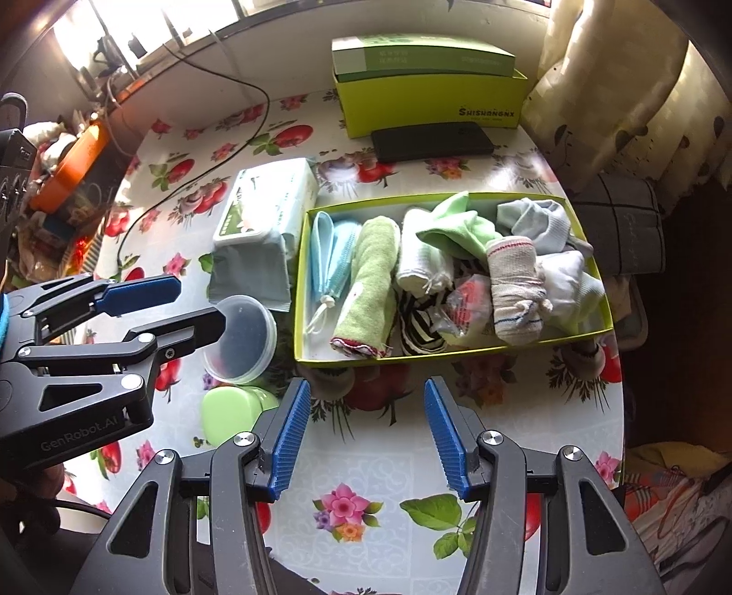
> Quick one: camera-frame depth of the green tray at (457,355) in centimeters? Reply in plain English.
Around 19.9 cm.
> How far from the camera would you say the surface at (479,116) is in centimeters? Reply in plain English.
Roughly 32.1 cm.
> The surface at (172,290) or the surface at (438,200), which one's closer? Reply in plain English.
The surface at (172,290) is nearer.
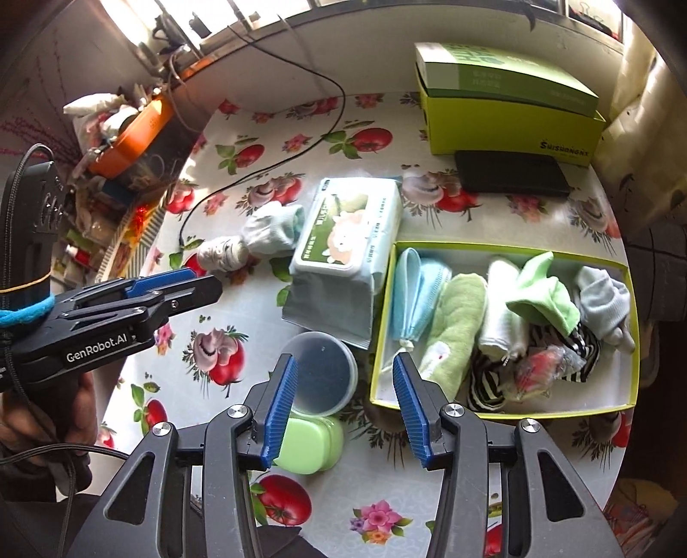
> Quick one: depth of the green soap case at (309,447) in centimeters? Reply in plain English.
Around 17.9 cm.
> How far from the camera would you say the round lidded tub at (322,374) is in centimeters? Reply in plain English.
Roughly 20.2 cm.
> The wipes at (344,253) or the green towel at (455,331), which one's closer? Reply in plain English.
The green towel is nearer.
